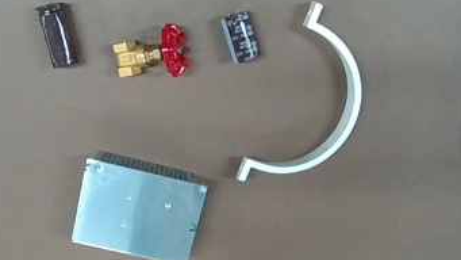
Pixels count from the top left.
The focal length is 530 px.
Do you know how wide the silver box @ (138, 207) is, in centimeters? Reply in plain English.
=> The real width of the silver box @ (138, 207) is roughly 12.8 centimeters.
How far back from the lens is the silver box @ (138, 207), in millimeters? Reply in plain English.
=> The estimated depth of the silver box @ (138, 207) from the camera is 561 millimeters.
